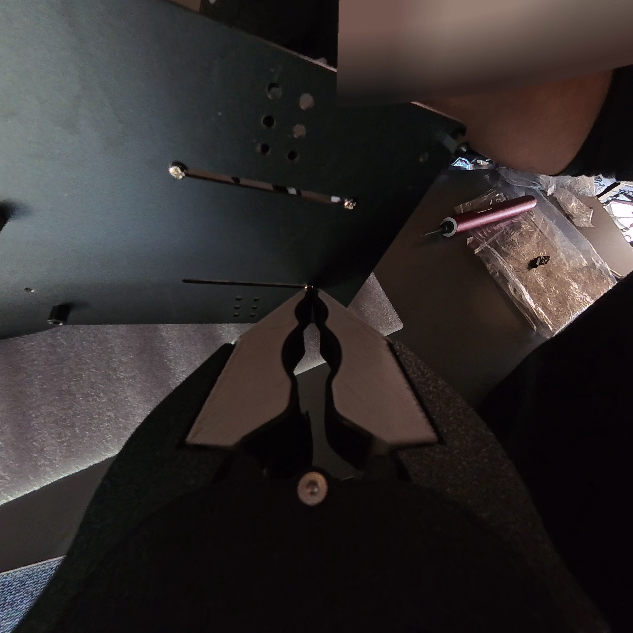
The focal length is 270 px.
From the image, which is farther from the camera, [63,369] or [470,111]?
[470,111]

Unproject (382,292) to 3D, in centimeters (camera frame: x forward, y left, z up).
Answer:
(22.3, -5.5, 2.0)

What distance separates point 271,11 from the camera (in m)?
0.135

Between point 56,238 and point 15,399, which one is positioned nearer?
point 56,238

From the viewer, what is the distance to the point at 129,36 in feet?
0.199

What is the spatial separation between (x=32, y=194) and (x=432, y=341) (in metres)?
0.240

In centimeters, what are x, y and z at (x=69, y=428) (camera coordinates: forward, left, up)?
(13.2, 12.2, -5.6)

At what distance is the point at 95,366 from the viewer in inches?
5.67

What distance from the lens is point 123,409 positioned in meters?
0.141

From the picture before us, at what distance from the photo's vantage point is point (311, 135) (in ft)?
0.280

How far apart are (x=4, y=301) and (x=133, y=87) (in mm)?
117

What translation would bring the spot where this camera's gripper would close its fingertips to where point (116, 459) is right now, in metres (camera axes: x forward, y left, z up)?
(-0.093, 0.045, -0.047)

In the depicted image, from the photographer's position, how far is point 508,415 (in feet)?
0.645

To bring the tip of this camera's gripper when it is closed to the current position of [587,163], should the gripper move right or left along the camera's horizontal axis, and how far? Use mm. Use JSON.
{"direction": "right", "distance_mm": 285}

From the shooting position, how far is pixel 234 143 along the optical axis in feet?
0.274

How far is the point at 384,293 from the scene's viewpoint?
0.740ft

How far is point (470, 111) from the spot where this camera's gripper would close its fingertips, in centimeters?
25.9

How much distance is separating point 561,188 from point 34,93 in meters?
0.560

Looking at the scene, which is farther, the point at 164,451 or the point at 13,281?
the point at 13,281

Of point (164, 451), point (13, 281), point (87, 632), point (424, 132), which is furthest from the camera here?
point (13, 281)

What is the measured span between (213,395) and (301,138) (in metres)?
0.084

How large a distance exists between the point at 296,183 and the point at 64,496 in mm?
174

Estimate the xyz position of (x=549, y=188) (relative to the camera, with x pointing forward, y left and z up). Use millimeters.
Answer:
(379, -333, 183)

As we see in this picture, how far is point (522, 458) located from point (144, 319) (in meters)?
0.252

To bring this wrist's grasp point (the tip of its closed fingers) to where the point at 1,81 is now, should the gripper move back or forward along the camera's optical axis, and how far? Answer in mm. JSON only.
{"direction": "back", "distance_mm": 90}

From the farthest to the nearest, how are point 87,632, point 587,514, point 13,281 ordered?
point 587,514, point 13,281, point 87,632

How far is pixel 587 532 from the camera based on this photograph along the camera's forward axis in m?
0.135
